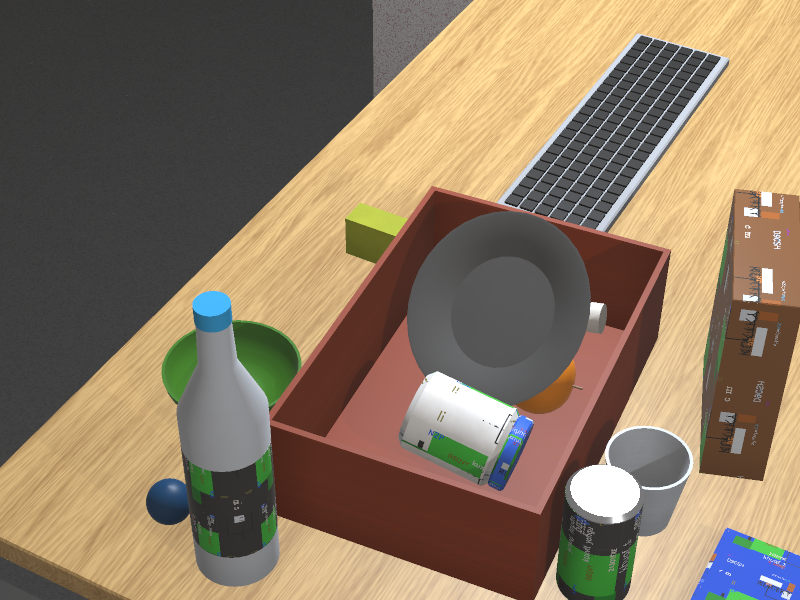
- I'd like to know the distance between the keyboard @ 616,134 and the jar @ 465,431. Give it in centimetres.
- around 60 cm
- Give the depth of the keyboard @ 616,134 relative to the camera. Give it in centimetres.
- around 185 cm
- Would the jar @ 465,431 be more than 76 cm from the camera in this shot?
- yep
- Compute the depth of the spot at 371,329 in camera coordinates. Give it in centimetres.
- around 153 cm
